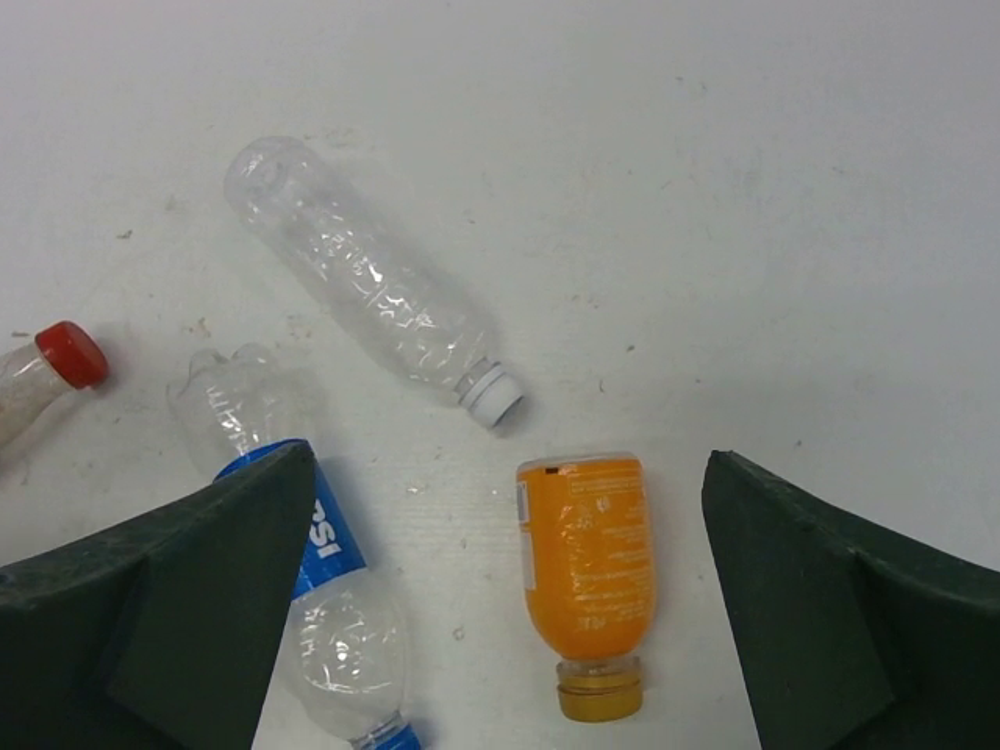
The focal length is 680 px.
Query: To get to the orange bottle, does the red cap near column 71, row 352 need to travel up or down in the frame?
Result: down
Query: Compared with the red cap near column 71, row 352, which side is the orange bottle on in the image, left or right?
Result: right
